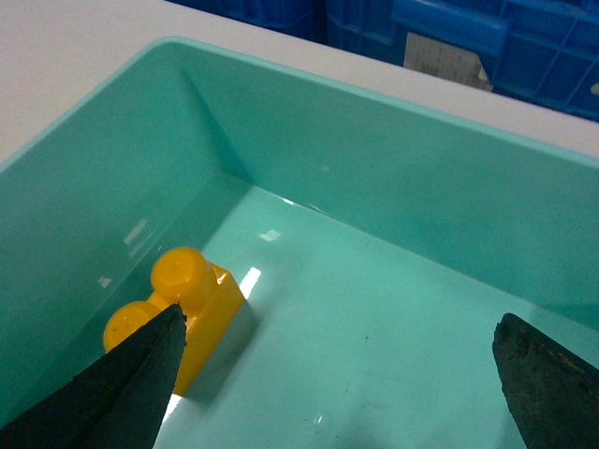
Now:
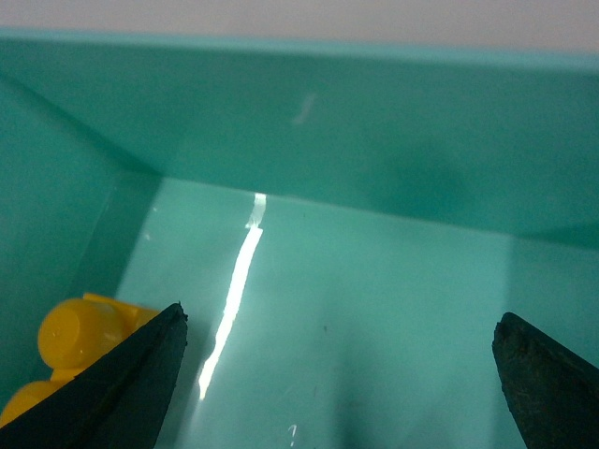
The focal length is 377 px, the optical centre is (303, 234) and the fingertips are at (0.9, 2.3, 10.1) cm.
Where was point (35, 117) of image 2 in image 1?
[185, 105]
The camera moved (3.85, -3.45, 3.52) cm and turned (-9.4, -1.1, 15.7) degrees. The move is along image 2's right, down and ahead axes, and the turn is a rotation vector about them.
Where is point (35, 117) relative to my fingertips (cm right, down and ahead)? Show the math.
In image 1: (185, 105)
Lens distortion: small
With the camera's turn undone = (185, 105) rotated by (9.4, 1.1, -15.7) degrees = (144, 72)
Parallax in x = 144 - 35 = 109 px
Pixels from centre = 144 - 303 = -159 px
Depth = (focal length * move right - pixels from centre * move ahead) / parallax = (377 * 3.85 - (-159) * 3.52) / 109 = (1451.45 - (-559.68)) / 109 = 2011.13 / 109 = 18.5 cm
Right of the camera = (x - centre x) * depth / focal length = (35 - 303) * 18.5 / 377 = -13.2 cm
Down from the camera = (y - centre y) * depth / focal length = (117 - 234) * 18.5 / 377 = -5.7 cm
Offset = (right, down, depth) - fingertips = (-13.2, -5.7, 18.5) - (0.9, 2.3, 10.1) = (-14.1, -8.0, 8.4) cm
If I closed now, would that point be between the fingertips? no
